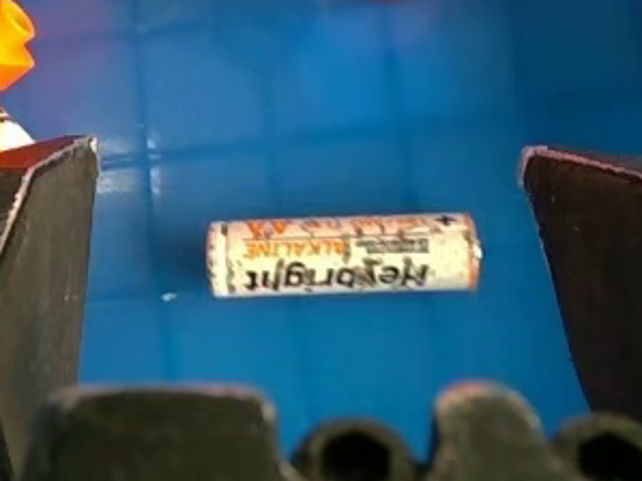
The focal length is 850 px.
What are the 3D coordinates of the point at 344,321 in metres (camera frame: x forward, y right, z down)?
(0.149, 0.004, 0.014)

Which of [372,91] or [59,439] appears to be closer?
[59,439]

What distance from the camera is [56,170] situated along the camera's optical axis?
0.284 ft

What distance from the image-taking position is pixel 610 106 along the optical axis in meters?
0.155

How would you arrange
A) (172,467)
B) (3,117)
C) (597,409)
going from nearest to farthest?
(172,467) < (597,409) < (3,117)

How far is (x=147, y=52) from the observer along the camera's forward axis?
0.516ft

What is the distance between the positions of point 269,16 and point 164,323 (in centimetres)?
6.1

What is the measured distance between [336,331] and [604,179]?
0.232 feet

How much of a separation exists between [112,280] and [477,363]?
0.065m

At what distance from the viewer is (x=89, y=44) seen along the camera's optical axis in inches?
6.19

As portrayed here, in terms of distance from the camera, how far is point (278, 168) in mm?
154

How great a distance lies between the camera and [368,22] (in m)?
0.158

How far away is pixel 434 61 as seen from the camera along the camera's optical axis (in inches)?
6.19

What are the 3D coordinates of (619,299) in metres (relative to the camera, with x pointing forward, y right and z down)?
(0.085, 0.029, 0.006)

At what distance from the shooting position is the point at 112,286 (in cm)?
15.1

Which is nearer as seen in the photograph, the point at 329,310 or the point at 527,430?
the point at 527,430

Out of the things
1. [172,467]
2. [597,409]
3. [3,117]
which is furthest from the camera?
[3,117]

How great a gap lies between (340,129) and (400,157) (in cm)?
1.2

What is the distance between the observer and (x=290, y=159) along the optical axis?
0.154 m

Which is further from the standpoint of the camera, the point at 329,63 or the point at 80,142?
the point at 329,63

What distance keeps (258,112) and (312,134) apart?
11mm

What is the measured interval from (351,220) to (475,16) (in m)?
0.046

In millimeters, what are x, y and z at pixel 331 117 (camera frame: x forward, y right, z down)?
(155, 2, -23)
